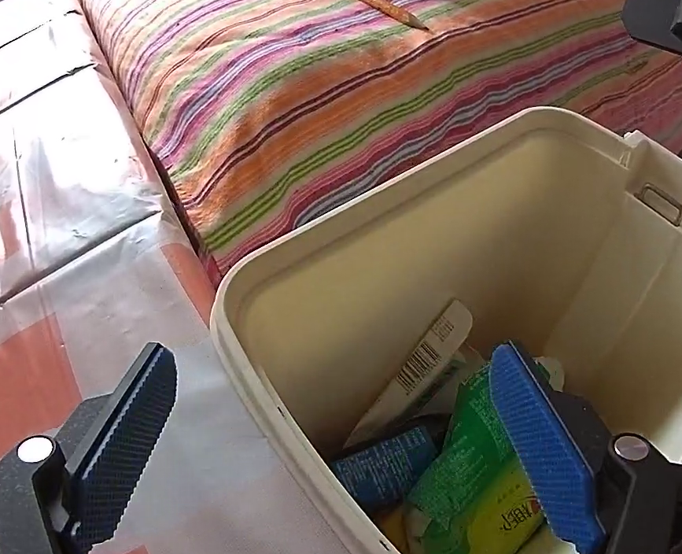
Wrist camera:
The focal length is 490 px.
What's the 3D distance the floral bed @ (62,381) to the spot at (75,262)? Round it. I can't tell, because I don't see any floral bed.
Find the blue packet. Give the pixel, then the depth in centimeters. (385,459), 26 centimetres
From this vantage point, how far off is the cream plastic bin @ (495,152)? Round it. 23 centimetres
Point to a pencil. (377,2)
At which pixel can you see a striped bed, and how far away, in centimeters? (408,57), 30 centimetres
